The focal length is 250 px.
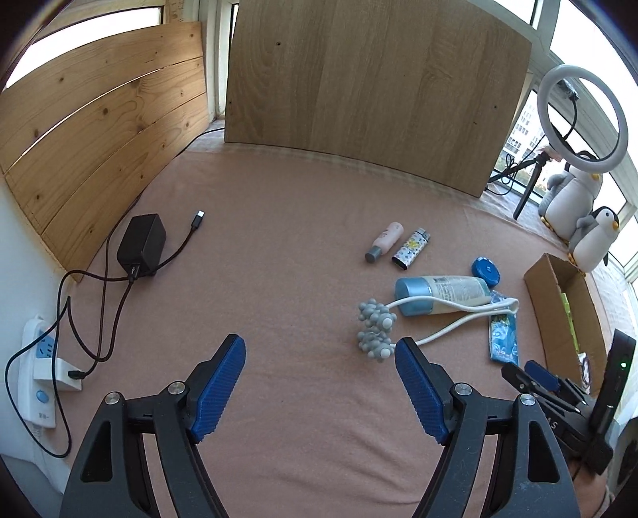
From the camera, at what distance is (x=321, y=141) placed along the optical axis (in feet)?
1.36

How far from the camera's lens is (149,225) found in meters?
0.22

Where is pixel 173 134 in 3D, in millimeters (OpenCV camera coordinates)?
(-275, -258, 346)

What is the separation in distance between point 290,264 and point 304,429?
17.1 cm

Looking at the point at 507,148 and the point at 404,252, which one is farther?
the point at 507,148

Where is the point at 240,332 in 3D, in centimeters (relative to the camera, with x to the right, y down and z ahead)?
(-7.5, 5.7, 21.9)

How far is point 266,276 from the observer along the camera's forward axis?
0.26m

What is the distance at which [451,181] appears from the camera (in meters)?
0.43

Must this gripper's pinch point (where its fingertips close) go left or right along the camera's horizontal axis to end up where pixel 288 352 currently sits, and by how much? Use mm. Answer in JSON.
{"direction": "left", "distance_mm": 29}

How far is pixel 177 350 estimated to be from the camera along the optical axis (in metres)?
0.20

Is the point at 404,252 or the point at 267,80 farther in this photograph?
the point at 267,80

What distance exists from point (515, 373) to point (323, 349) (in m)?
0.20

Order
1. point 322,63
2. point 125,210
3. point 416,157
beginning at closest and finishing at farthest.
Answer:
point 125,210
point 322,63
point 416,157

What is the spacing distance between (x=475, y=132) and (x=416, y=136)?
0.13 metres

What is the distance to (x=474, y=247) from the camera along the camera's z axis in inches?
13.50

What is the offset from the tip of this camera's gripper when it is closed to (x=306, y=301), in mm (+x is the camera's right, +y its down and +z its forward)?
(-13, -4, 117)

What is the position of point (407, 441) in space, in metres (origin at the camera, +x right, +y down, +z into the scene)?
(0.081, 0.158, 0.176)

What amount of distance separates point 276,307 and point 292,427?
0.384 feet

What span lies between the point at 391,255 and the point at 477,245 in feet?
0.58

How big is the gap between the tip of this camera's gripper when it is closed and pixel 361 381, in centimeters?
10.9

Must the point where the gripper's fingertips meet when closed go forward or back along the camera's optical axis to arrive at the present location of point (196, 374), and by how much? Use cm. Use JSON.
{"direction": "back", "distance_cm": 5.3}

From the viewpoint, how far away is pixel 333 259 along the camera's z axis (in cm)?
28.4

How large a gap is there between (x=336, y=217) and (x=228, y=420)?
0.27 meters

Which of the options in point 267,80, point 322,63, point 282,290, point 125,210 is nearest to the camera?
point 282,290

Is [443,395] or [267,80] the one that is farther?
[267,80]

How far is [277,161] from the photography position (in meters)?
0.39

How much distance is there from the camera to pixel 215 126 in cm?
46.3
